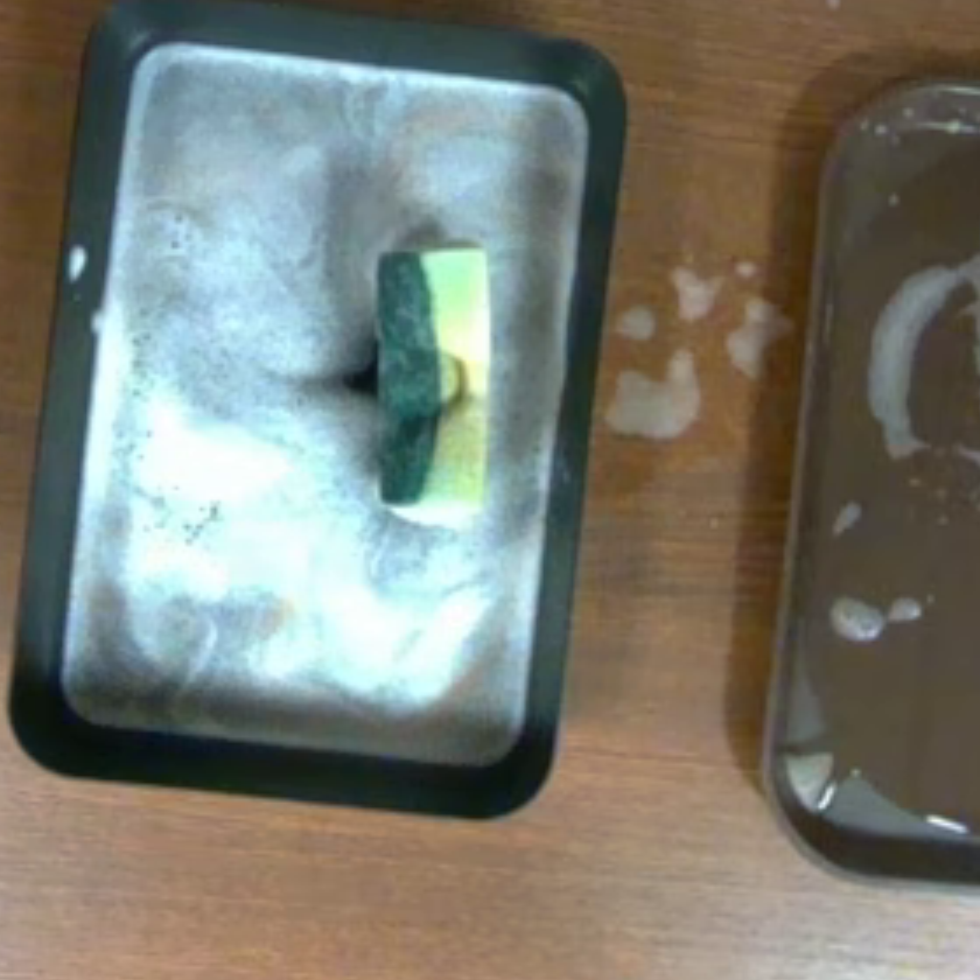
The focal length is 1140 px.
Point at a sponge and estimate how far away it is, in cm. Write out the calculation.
Position in the image: (435, 337)
Edges: (433, 250), (433, 523)
Span in the image = 523 - 250 = 273 px
Physical span ~ 9.2 cm
Distance from the camera = focal length * physical span / span in the image = 1140 * 9.2 / 273 = 38.4 cm
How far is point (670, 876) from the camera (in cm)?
43.0
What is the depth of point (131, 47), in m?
0.41
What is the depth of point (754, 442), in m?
0.43
